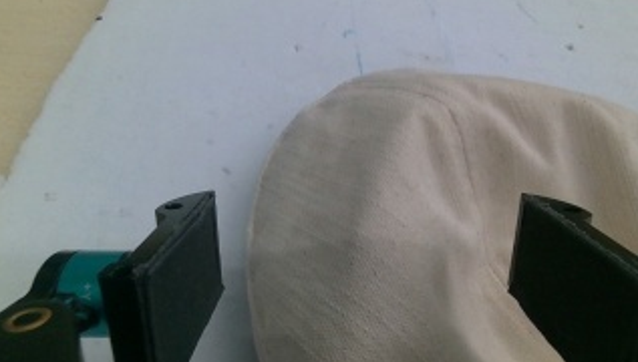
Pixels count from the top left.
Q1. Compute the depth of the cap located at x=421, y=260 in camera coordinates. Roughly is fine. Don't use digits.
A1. ten centimetres

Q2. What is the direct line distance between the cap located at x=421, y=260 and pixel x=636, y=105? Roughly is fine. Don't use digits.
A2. twenty-three centimetres

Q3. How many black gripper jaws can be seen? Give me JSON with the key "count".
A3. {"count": 2}

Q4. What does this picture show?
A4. A beige fabric item that looks like a cap lies on a scuffed white surface, with a robot gripper's two black jaws on either side in the foreground.

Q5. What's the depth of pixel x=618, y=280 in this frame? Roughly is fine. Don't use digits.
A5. seven centimetres

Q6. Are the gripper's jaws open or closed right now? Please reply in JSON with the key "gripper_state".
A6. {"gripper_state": "open"}

